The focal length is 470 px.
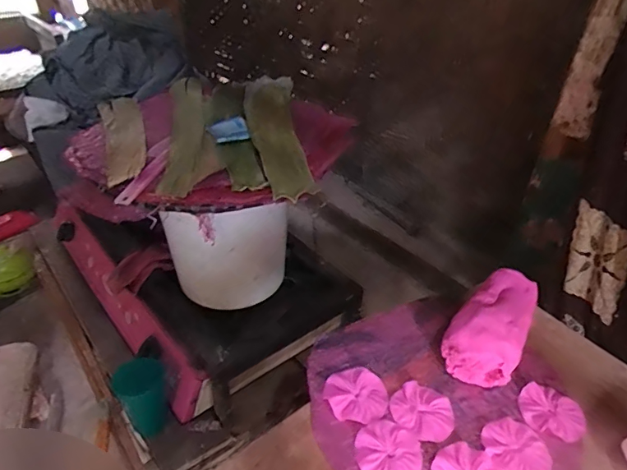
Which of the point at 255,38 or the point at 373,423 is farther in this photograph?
the point at 255,38

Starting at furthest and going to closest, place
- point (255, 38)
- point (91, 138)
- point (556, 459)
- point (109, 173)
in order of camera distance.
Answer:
point (255, 38) → point (91, 138) → point (109, 173) → point (556, 459)

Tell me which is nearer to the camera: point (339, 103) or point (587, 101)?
point (587, 101)

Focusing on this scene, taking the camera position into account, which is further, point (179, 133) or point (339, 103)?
point (339, 103)

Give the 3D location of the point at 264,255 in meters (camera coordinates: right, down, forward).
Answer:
(-0.081, 0.033, 0.766)

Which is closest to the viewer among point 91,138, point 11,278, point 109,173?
point 109,173

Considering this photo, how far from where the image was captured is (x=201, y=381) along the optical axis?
75.1 centimetres

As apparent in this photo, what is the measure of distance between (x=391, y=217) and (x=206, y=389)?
2.029 ft

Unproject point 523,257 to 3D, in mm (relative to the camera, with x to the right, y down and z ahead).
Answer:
(362, 39, 805)

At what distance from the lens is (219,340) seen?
77.4cm

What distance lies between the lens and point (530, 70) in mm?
778

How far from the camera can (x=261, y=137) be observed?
71.2 cm

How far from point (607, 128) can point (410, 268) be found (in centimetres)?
48.0

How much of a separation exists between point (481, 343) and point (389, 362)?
127 mm

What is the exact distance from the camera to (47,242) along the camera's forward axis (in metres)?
1.121

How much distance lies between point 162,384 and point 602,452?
616mm

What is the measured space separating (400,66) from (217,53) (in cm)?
87.6

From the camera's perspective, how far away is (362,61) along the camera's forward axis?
1.053 m

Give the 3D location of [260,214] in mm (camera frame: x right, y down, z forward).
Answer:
(-79, -32, 704)

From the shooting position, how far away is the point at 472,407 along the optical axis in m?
0.588

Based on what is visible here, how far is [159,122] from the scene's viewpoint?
0.779 m

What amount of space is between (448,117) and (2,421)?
55.17 inches

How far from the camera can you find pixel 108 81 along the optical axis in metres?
0.986
